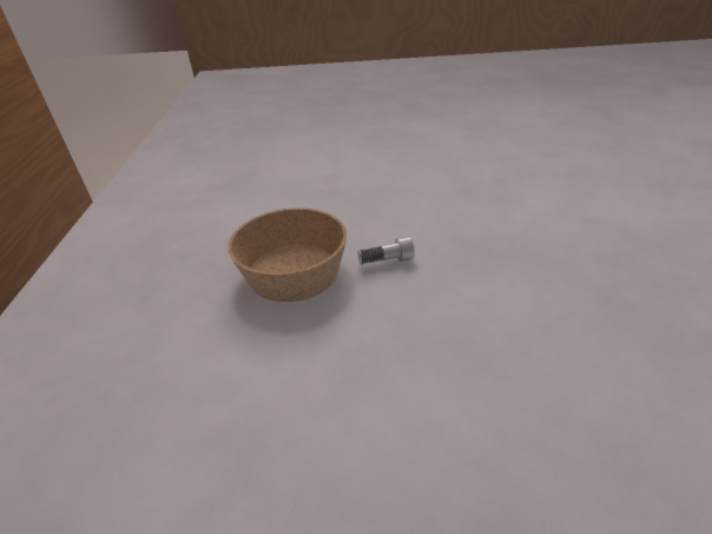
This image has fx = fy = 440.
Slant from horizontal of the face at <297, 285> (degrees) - 74 deg
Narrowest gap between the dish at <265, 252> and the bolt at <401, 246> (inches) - 0.4 in
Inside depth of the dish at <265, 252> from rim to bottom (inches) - 0.9 in
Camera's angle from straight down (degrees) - 52 deg
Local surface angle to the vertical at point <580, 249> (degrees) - 90 deg
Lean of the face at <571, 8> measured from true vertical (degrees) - 0 deg
